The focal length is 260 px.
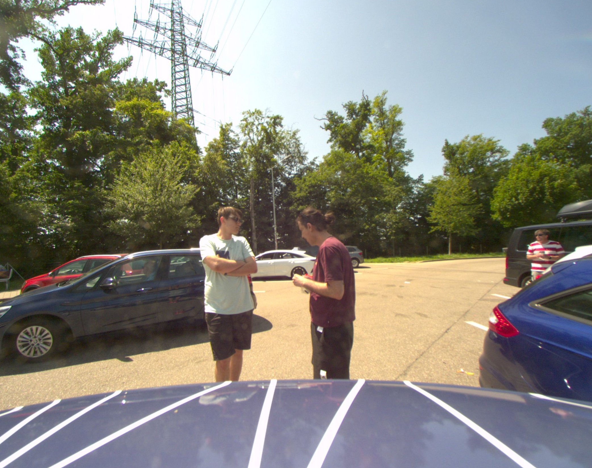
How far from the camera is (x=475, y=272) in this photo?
1473cm

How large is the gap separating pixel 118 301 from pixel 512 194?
110 feet

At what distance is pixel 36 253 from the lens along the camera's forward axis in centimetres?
1735

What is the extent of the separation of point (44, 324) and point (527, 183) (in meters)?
35.2

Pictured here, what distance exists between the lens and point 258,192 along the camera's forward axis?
2913 cm

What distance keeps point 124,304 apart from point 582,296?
4.86 meters

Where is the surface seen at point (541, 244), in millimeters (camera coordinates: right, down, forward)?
(5186, 245, 6043)

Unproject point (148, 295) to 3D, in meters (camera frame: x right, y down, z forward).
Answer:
(-2.43, 1.00, 3.98)

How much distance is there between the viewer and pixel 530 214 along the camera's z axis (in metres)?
26.8

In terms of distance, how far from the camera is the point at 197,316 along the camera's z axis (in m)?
2.14

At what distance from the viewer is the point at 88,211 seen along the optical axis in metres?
19.5

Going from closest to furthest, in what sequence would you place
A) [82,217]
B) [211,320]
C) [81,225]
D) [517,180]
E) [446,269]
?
[211,320]
[446,269]
[81,225]
[82,217]
[517,180]

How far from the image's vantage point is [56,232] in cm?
1843

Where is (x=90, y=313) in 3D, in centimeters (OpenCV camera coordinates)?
(-308, 118, 353)

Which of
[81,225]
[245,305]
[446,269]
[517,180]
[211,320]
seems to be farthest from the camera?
[517,180]

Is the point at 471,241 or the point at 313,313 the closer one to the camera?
the point at 313,313

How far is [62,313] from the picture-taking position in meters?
3.38

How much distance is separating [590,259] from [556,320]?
3.20 metres

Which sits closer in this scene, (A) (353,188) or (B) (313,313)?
(B) (313,313)

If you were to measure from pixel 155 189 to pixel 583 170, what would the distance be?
6569 centimetres

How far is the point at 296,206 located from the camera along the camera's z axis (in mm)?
26707

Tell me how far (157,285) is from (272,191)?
25575mm

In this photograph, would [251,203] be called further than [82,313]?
Yes
